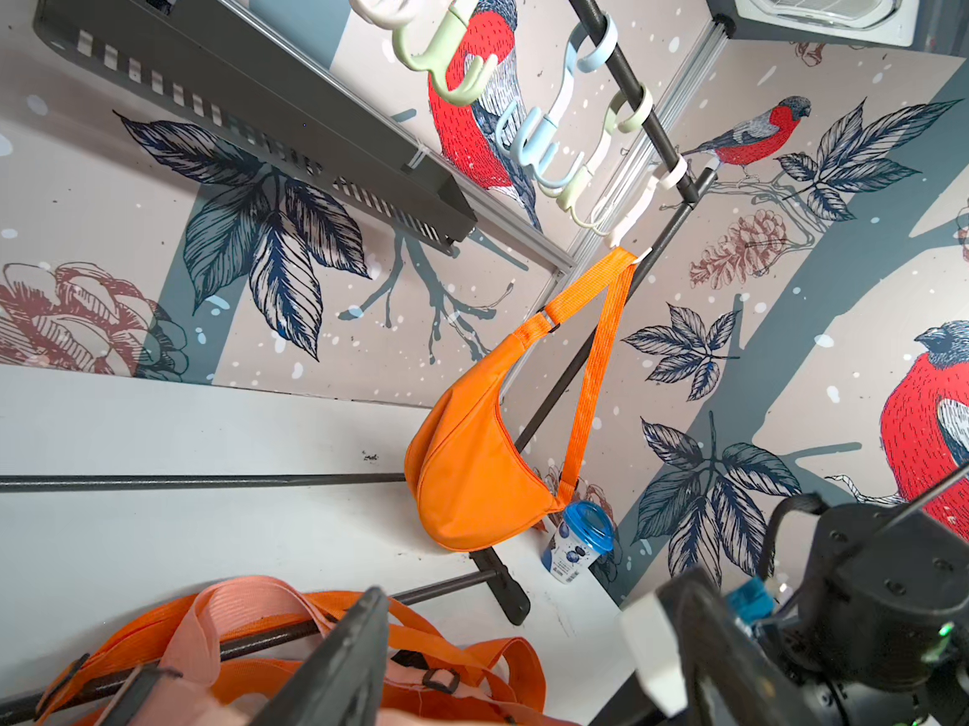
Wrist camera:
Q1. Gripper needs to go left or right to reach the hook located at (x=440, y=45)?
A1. left

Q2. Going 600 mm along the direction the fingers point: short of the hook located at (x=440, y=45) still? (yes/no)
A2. no

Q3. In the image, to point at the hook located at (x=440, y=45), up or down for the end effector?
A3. up

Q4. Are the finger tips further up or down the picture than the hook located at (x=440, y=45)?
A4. down

